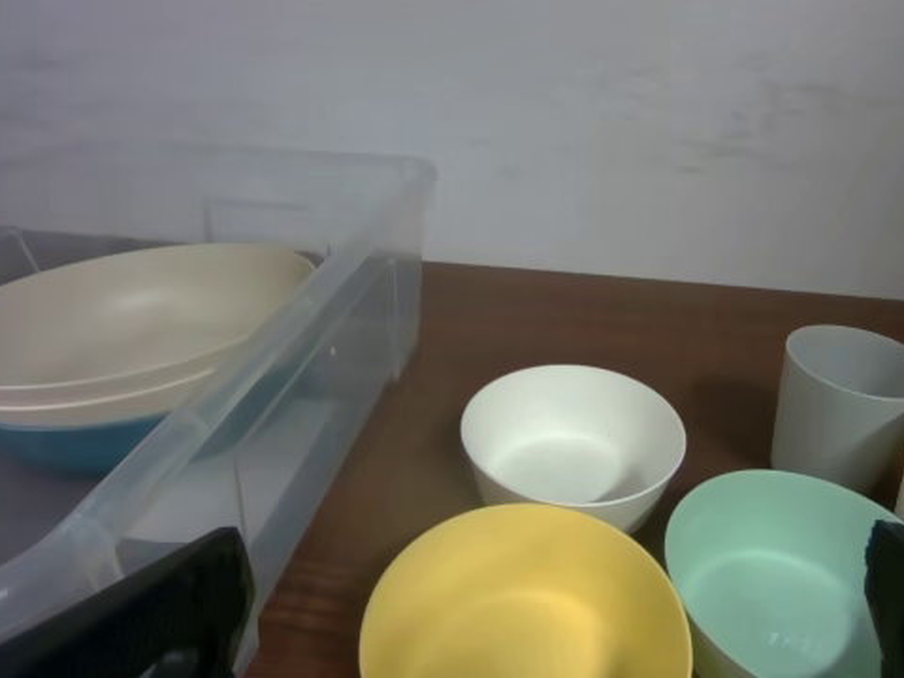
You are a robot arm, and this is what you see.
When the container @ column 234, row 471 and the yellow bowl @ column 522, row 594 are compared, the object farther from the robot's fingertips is the yellow bowl.
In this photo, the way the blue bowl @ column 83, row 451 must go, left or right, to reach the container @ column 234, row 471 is right.
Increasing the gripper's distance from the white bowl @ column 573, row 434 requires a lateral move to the left.
